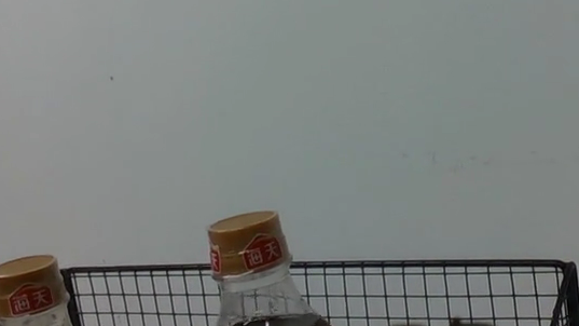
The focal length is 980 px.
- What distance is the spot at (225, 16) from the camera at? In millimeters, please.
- That's 698 millimeters.
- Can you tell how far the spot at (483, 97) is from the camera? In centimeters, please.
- The spot at (483, 97) sits about 62.2 centimeters away.
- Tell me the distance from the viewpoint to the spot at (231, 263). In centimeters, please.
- Approximately 43.6 centimeters.
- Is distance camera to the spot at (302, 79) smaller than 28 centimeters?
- no
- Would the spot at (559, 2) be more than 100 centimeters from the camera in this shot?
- no
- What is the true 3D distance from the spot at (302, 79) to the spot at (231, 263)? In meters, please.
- I get 0.268 meters.
